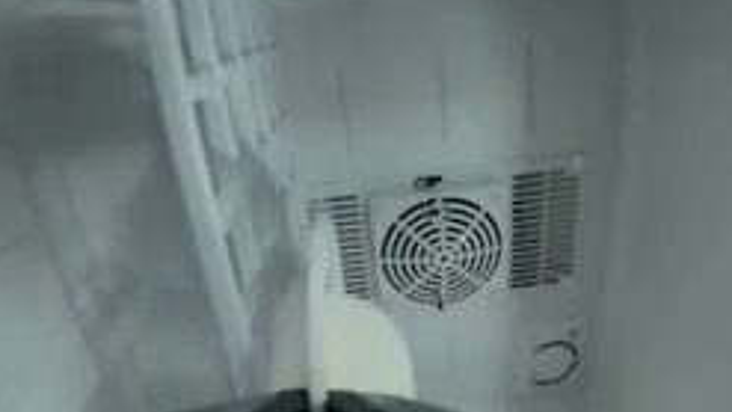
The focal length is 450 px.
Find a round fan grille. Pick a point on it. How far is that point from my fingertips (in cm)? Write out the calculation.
Where the fingertips would meet: pixel (350, 378), depth ~ 11.0 cm
Round fan grille: pixel (446, 247), depth ~ 28.1 cm
Forward = object depth - fingertip depth = 28.1 - 11.0 = 17.1 cm
Right of the fingertips ~ 7.3 cm
Down from the fingertips ~ -0.5 cm
Total distance = sqrt(forward**2 + right**2 + down**2) = sqrt(17.1**2 + 7.3**2 + (-0.5)**2) = 18.6 cm
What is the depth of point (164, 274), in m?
0.306
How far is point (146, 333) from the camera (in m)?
0.322
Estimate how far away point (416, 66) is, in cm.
25.2
